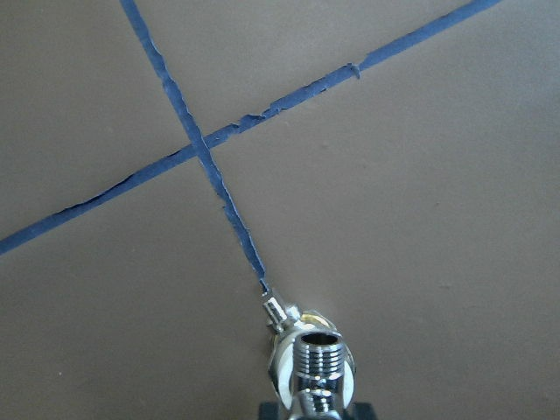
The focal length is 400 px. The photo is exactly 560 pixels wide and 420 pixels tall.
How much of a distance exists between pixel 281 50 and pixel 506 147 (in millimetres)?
176

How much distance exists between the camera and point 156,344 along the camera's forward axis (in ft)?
0.923

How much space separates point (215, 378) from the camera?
27.6 centimetres

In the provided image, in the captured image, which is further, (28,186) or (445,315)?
(28,186)

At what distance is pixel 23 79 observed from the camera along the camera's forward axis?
31.3cm

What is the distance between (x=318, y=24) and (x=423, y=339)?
0.239 metres

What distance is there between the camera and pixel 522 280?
27.2 cm

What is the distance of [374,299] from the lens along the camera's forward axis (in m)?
0.277

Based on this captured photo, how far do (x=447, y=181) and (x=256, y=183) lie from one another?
134 mm

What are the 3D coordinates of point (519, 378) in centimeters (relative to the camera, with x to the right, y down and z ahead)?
(15.6, 11.1, 26.4)

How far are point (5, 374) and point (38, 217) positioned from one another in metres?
0.112

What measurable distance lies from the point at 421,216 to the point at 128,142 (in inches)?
8.63

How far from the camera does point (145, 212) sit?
0.964 feet

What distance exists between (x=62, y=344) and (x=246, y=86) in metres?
0.227

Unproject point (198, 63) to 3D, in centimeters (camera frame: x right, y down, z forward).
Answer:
(-6.3, -11.0, 30.6)

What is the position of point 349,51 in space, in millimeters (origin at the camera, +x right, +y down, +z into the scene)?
(51, -117, 300)

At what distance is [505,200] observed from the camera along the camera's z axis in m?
0.280

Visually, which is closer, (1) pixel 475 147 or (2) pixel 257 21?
(1) pixel 475 147

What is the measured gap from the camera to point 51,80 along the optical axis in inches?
12.24

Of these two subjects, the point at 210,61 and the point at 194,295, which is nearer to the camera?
the point at 194,295

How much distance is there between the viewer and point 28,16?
320mm
